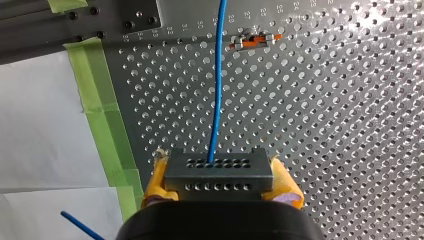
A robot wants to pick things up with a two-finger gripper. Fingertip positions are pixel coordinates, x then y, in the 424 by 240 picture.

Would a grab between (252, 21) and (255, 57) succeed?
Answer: Yes

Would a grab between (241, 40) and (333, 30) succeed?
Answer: No

